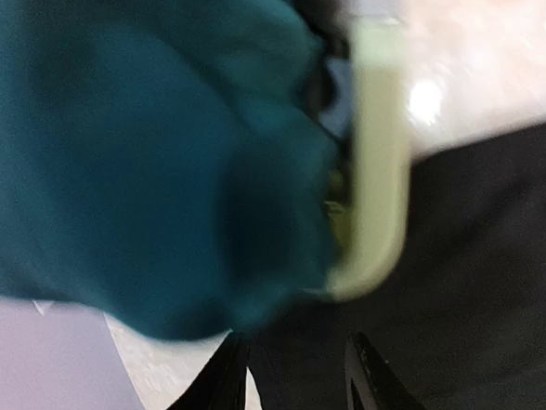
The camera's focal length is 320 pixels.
Please say distance from gripper finger tip until the trouser leg located at (502, 272).
A. 113 mm
B. 77 mm
C. 166 mm
D. 52 mm
A.
